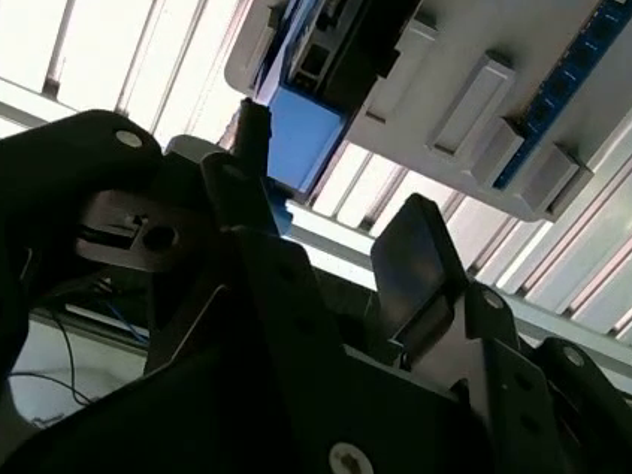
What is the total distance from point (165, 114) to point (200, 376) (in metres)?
0.272

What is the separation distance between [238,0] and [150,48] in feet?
0.175

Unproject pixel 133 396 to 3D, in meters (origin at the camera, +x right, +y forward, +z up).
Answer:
(-0.021, 0.068, -0.018)

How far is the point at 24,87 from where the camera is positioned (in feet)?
1.029

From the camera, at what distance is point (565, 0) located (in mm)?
289

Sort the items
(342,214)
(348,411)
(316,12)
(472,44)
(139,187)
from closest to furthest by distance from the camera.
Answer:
(348,411)
(139,187)
(316,12)
(472,44)
(342,214)

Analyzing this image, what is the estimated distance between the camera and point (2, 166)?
0.275ft

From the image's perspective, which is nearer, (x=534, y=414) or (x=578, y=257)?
(x=534, y=414)

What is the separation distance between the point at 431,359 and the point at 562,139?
25.4 centimetres

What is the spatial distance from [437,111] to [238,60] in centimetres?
10.8

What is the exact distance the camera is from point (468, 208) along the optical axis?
0.359m

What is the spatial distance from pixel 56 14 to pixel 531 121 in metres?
0.251

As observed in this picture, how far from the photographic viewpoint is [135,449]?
0.205ft

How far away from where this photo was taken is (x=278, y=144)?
16.8 centimetres

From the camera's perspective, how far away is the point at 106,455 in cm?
6.0

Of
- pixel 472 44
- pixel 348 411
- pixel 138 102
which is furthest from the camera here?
pixel 138 102

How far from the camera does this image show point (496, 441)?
0.079m

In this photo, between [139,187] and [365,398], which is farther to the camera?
[139,187]

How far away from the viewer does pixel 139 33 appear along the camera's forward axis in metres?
0.299

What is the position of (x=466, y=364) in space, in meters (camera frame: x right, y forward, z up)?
(0.025, 0.100, -0.021)

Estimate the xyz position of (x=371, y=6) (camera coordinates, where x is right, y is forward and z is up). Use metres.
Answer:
(0.014, 0.151, 0.059)

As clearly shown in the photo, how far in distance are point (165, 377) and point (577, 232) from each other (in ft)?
1.139

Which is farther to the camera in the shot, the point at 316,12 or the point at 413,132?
the point at 413,132
